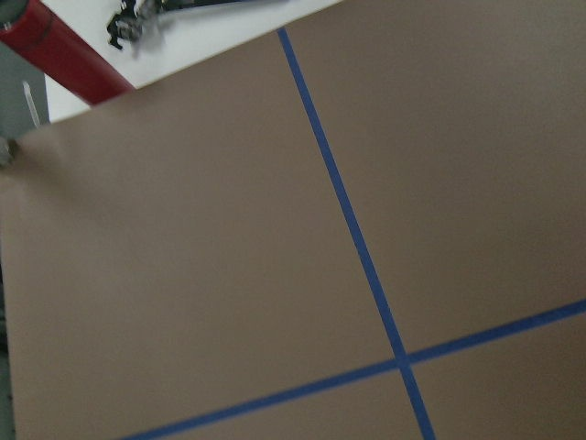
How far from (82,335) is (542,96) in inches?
21.65

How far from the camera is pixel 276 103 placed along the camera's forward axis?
1.635ft

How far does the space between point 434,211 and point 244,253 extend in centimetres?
20.1

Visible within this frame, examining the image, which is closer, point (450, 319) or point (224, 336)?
point (450, 319)

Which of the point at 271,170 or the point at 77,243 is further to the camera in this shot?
the point at 77,243

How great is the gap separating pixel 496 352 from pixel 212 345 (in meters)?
0.272

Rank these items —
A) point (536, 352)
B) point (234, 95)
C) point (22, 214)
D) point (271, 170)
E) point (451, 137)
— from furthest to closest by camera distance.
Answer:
point (22, 214), point (234, 95), point (271, 170), point (451, 137), point (536, 352)

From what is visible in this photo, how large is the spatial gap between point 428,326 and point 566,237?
0.486ft

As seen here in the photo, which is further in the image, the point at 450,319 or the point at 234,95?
the point at 234,95

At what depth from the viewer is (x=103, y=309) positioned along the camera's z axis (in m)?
0.487

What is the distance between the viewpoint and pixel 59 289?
0.509 metres

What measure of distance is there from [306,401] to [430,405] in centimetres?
11.3

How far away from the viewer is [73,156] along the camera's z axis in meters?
0.559

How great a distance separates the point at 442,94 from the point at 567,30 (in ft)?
0.447

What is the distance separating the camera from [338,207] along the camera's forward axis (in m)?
0.448

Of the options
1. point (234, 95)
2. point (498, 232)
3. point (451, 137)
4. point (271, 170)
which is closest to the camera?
point (498, 232)

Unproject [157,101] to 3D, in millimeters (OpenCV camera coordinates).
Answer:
(-174, -156, 547)

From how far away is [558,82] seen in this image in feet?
1.364

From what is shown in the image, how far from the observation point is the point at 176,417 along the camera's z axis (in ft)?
1.419

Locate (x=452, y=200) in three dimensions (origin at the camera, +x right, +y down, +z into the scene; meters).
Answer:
(0.157, -0.022, 0.420)

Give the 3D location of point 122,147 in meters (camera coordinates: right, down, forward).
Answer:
(-0.218, -0.096, 0.542)

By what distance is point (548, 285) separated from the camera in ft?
1.243

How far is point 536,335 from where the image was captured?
0.370 metres
